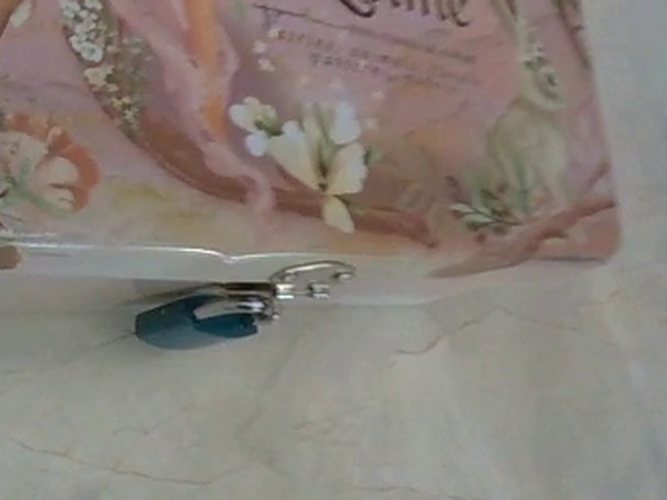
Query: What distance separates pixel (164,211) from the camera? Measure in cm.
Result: 14.5
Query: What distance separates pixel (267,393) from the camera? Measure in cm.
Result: 25.0
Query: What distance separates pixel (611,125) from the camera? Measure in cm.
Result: 43.3
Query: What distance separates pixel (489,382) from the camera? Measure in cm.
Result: 32.0
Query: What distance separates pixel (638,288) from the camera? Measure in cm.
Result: 41.2
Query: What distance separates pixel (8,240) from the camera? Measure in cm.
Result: 12.5
